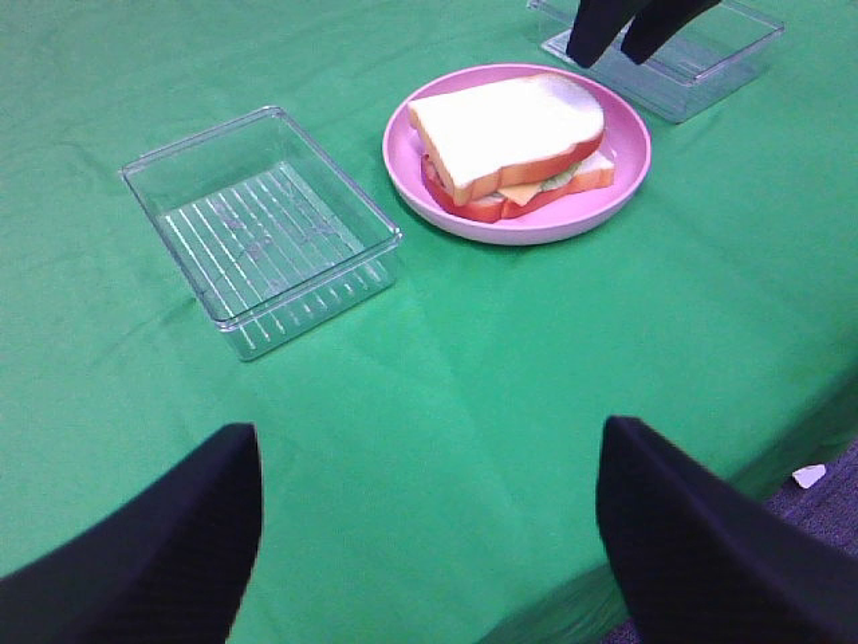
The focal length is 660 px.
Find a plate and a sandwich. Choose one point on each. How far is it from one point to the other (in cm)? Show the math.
Plate: at (570, 215), depth ≈ 50.1 cm
Sandwich: at (511, 146), depth ≈ 48.7 cm
Difference across the image ≈ 6.7 cm
Depth difference = 50.1 - 48.7 = 1.4 cm
Distance = √(difference across the image² + depth difference²) = √(6.7² + 1.4²) = 6.8 cm
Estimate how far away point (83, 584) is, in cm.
7.0
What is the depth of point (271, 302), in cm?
40.3
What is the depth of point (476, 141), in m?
0.495
